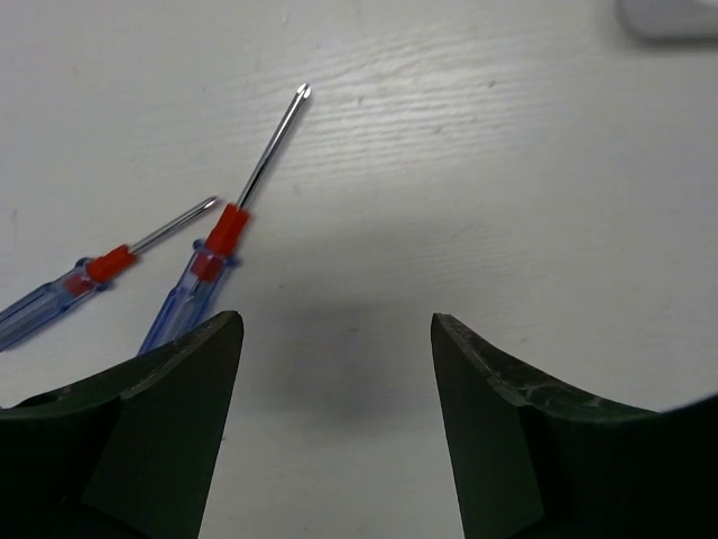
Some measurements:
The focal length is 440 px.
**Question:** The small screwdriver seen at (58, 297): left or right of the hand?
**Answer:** Left.

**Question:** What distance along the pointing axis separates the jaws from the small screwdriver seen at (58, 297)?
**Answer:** 52 millimetres.

